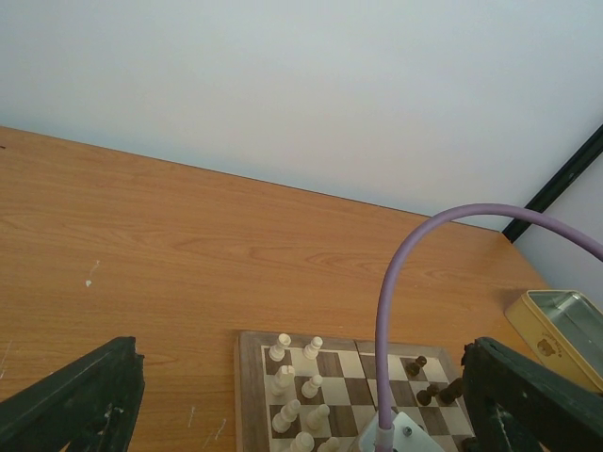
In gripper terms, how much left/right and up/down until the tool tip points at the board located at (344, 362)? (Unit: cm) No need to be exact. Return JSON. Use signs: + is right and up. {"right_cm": 5, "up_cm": -24}
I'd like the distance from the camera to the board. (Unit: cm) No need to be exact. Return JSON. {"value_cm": 42}
